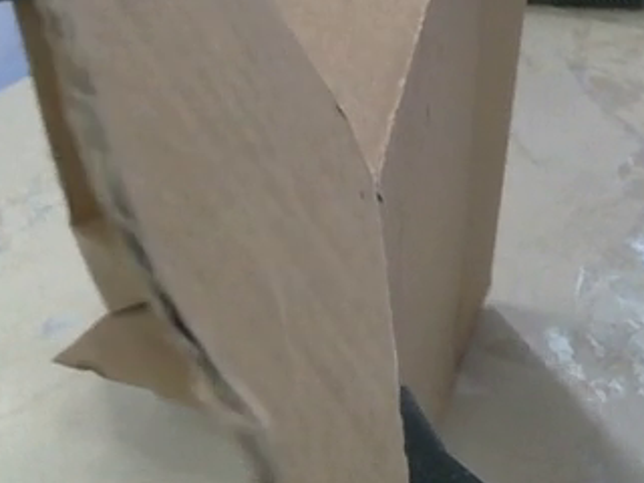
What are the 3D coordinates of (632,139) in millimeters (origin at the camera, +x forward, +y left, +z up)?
(491, -180, 59)

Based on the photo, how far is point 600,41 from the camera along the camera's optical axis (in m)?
0.569

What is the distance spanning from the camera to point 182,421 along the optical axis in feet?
1.473

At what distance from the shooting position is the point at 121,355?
46.7cm

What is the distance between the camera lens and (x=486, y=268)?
0.428 metres

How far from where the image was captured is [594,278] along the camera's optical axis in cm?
42.9

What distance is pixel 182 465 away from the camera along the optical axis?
429 millimetres

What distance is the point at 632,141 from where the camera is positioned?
48.9 cm

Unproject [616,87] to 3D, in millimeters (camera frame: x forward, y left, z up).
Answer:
(529, -184, 96)

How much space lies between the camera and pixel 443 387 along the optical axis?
390 millimetres

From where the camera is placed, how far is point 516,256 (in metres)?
0.455
